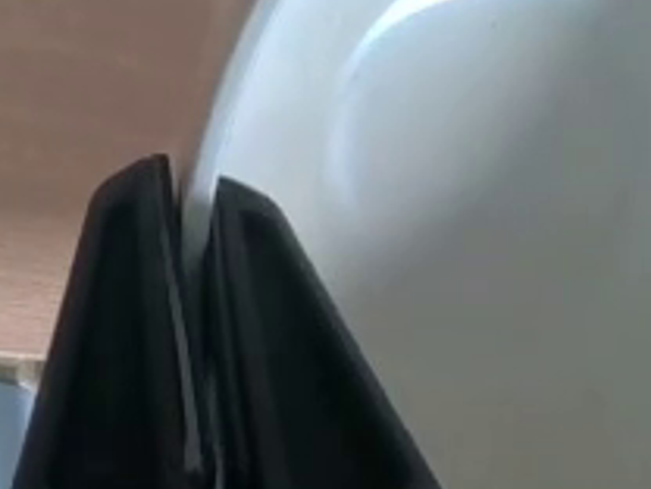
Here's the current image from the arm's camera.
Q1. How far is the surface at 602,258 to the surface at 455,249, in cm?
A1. approx 2.9 centimeters

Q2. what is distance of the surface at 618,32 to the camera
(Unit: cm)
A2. 18.6 centimeters, roughly.

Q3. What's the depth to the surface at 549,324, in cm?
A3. Approximately 19.3 centimeters.

